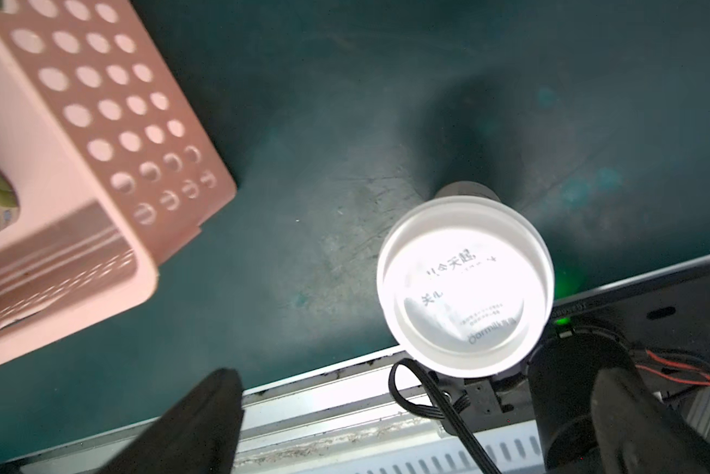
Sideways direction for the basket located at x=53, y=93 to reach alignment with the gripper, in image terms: right.
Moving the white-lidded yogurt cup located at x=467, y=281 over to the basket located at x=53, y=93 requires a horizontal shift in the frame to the left.
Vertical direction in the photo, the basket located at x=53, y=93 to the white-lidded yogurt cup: down.
